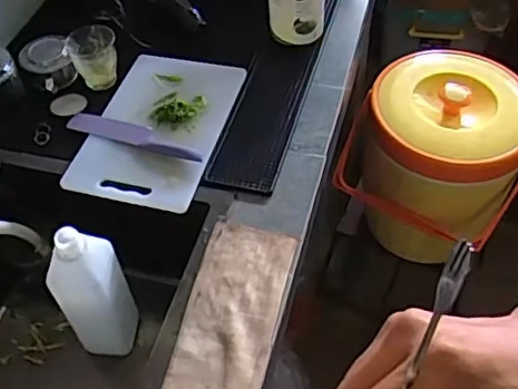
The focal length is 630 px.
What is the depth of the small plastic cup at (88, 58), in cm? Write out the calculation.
Opposite edges: (94, 24), (94, 91)
Actual size ≈ 10.9 cm
Size in the image = 91 − 24 = 67 px
Depth = focal length × actual size / size in the image = 630 × 10.9 / 67 = 102.5 cm
